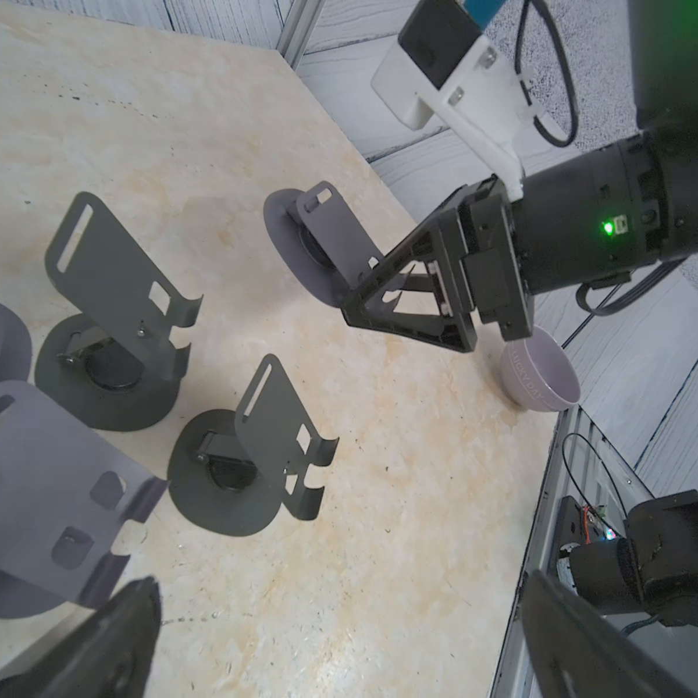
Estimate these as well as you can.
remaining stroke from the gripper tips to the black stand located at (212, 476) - 0.141 m
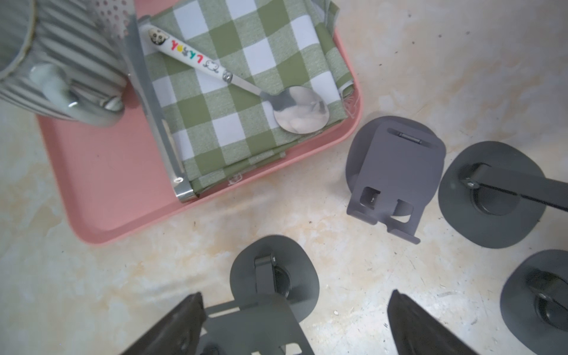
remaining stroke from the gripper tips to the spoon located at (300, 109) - 0.117 m
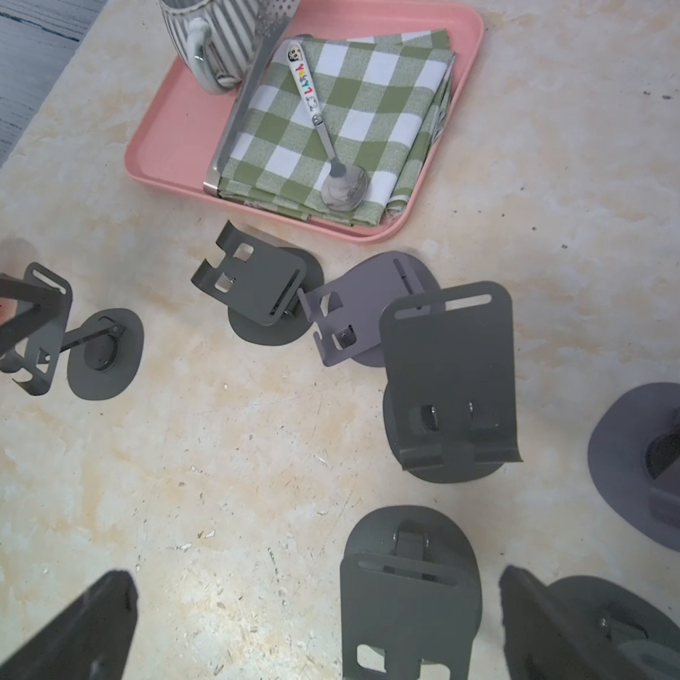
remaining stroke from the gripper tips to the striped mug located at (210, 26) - 0.340 m
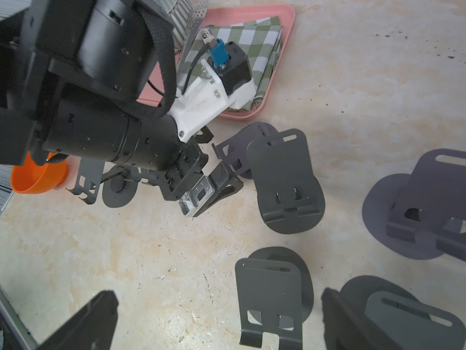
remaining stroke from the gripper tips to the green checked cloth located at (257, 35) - 0.376 m
